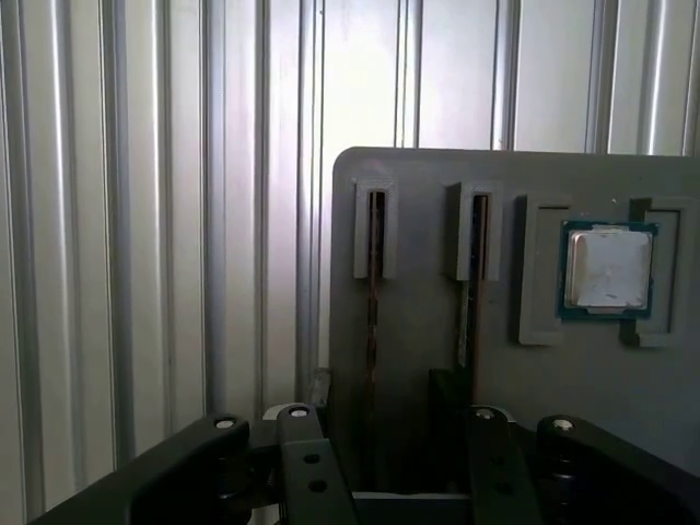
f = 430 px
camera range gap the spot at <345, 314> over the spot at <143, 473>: 0.087 m.
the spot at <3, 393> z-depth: 0.184 m.
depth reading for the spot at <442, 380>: 0.152 m.
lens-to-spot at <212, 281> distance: 0.179 m.
